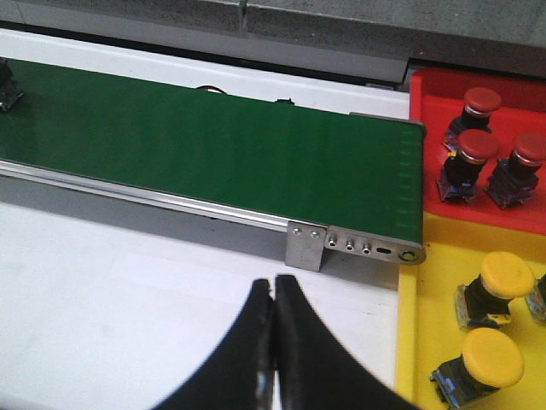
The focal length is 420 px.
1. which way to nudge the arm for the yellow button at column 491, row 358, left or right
right
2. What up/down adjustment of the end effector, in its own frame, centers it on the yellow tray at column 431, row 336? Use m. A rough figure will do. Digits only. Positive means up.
-0.17
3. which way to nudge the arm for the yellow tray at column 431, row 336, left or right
right
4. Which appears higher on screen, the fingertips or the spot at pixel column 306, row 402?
the fingertips
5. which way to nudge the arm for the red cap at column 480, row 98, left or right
right
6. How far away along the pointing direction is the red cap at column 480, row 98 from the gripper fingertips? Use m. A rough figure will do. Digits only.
0.36
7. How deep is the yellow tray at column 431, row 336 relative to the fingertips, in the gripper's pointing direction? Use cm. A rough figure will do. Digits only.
20
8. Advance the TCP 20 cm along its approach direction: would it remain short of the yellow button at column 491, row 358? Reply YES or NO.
NO
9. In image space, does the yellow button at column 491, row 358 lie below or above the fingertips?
below
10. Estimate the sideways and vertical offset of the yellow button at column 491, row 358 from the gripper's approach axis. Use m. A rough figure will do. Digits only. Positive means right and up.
0.14, -0.12
